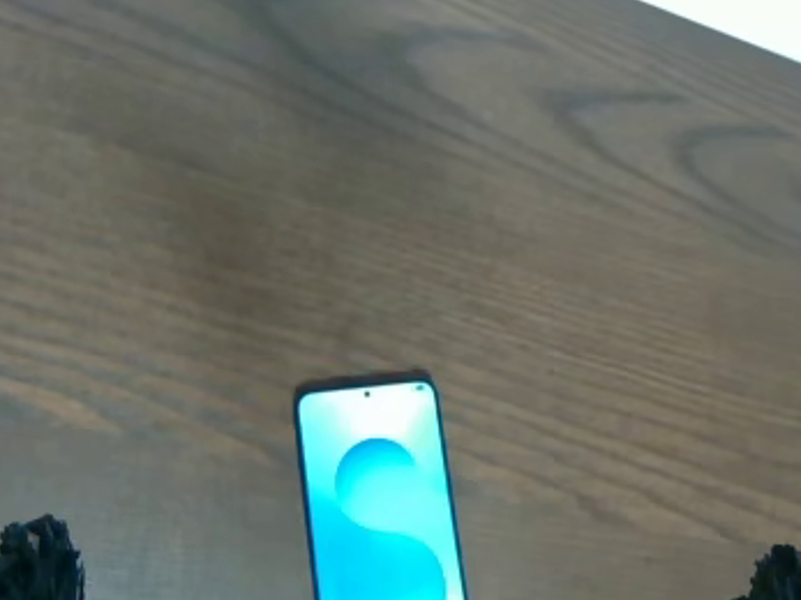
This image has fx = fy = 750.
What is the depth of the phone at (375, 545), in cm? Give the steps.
True size ≈ 7.4 cm
Edges: (309, 553), (456, 537)
Apparent size = √((456 - 309)² + (553 - 537)²) = 148 px
Depth = focal length · true size / apparent size = 750 · 7.4 / 148 = 37.5 cm
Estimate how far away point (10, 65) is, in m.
0.38
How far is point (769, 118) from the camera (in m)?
0.53
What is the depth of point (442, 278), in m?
0.42
